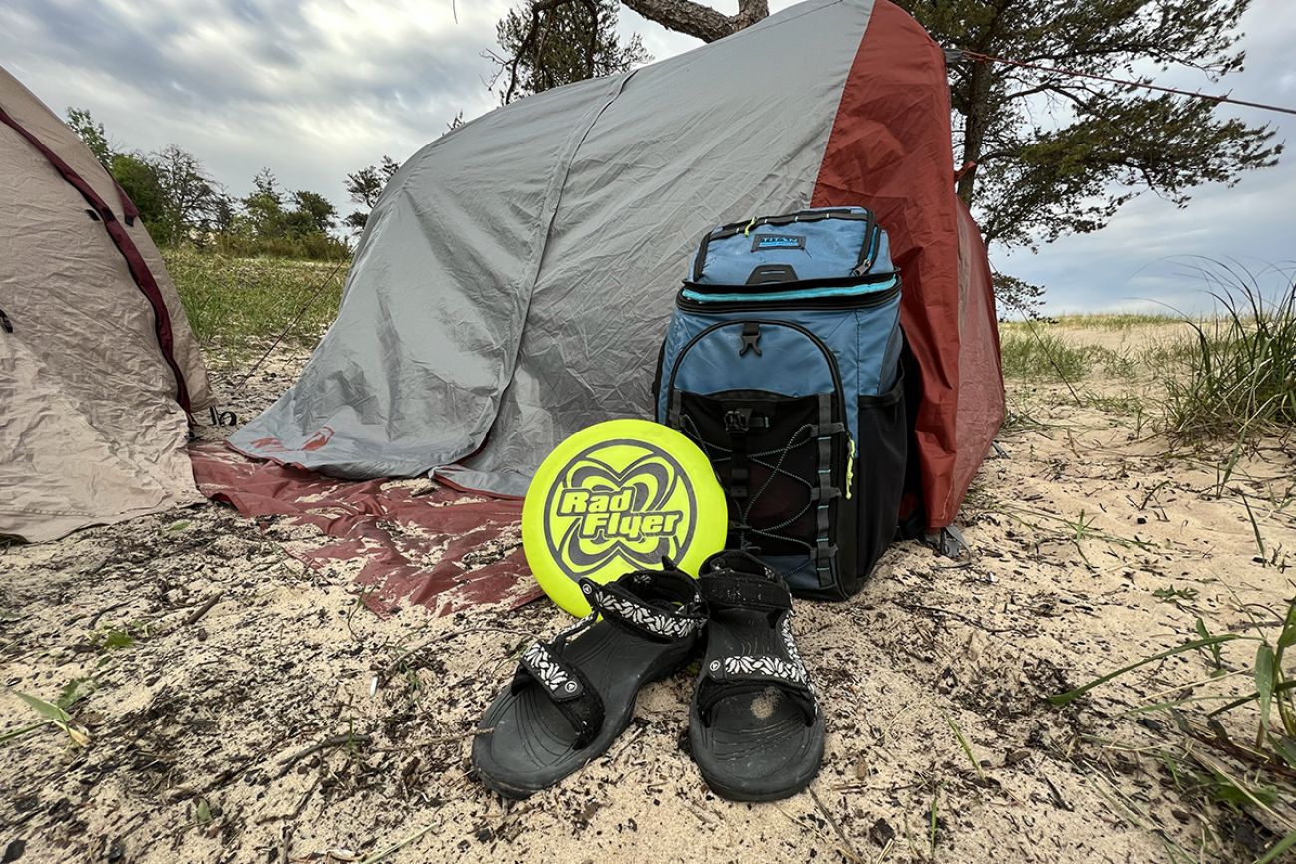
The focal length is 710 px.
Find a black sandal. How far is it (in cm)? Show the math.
Location: (753, 687)
Endpoints: (738, 552), (764, 798)
Size in the image = √((764 - 738)² + (798 - 552)²) = 247 px
Physical size ≈ 23.9 cm
Distance from the camera = focal length × physical size / size in the image = 710 × 23.9 / 247 = 68.7 cm
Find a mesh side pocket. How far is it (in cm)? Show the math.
Location: (880, 471)
Endpoints: (862, 580), (901, 376)
Size in the image = √((901 - 862)² + (580 - 376)²) = 208 px
Physical size ≈ 26.5 cm
Distance from the camera = focal length × physical size / size in the image = 710 × 26.5 / 208 = 90.5 cm
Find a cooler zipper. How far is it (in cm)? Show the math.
Location: (790, 305)
Endpoints: (675, 305), (898, 292)
Size in the image = √((898 - 675)² + (305 - 292)²) = 223 px
Physical size ≈ 27.3 cm
Distance from the camera = focal length × physical size / size in the image = 710 × 27.3 / 223 = 86.9 cm
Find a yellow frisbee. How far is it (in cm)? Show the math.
Location: (618, 508)
Endpoints: (522, 544), (712, 471)
Size in the image = √((712 - 522)² + (544 - 471)²) = 204 px
Physical size ≈ 25.9 cm
Distance from the camera = focal length × physical size / size in the image = 710 × 25.9 / 204 = 90.1 cm
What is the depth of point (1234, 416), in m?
1.257
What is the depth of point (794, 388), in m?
0.864
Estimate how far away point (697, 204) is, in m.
1.198
